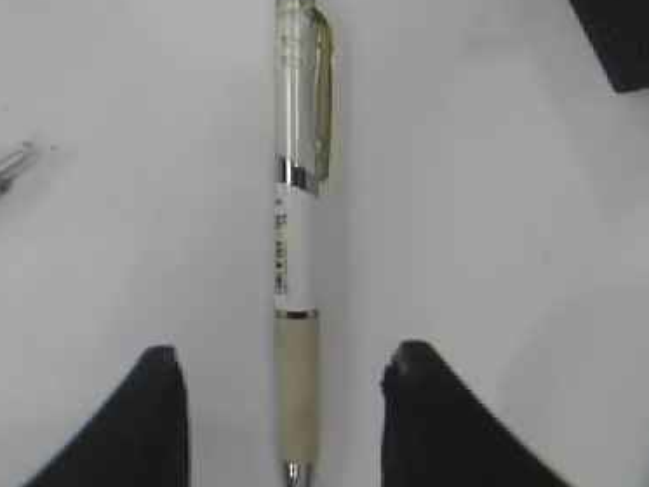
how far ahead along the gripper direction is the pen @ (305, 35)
About 12.3 cm
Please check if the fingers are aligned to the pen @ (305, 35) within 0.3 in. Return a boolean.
False
